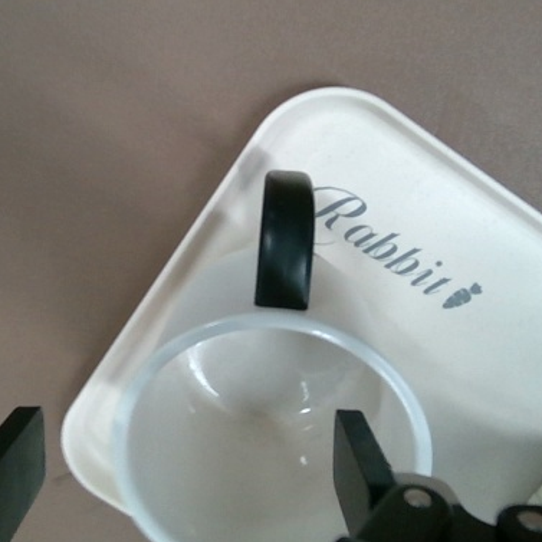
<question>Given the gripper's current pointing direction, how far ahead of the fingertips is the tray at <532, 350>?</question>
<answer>7.2 cm</answer>
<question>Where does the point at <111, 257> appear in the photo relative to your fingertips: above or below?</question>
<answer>above</answer>
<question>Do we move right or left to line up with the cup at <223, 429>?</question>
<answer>right</answer>
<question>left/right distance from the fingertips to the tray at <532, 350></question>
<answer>14.2 cm to the right</answer>
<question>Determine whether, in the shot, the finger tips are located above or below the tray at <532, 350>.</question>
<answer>below</answer>
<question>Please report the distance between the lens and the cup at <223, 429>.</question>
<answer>24.2 cm</answer>
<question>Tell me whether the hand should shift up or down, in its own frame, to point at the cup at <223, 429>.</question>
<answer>down</answer>
